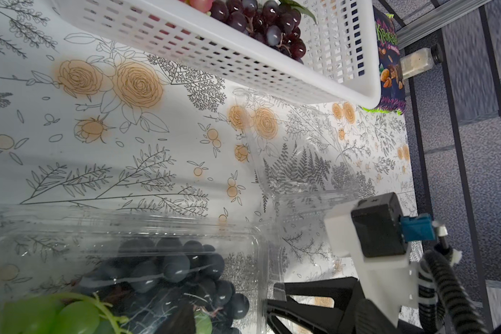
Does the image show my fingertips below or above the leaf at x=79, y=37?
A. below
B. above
A.

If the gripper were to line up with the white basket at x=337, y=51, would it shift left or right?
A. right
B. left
A.

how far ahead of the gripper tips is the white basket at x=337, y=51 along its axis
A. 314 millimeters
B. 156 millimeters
A.

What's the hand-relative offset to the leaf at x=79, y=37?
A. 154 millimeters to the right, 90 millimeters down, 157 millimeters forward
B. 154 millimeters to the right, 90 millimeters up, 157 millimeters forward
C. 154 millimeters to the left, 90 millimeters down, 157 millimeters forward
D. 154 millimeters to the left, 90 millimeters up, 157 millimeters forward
D.

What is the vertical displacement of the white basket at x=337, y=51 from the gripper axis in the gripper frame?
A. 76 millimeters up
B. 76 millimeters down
A.

